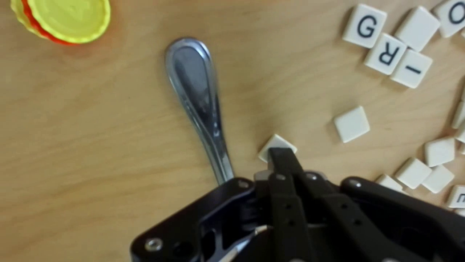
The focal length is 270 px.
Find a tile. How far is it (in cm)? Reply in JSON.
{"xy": [367, 19], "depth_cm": 14.4}
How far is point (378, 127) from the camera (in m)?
0.175
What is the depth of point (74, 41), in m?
0.122
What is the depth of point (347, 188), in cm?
11.8
